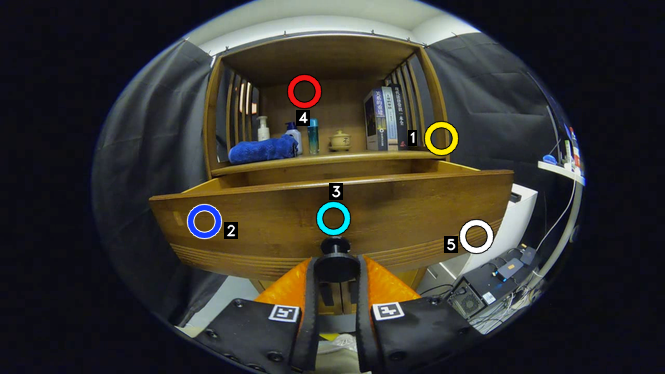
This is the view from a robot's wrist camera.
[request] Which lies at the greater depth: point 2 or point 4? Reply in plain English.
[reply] Point 4 is further.
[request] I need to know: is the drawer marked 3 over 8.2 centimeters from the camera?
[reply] yes
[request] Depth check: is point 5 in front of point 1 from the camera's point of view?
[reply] yes
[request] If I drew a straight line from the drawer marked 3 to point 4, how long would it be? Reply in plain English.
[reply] Straight line: 66.3 centimeters.
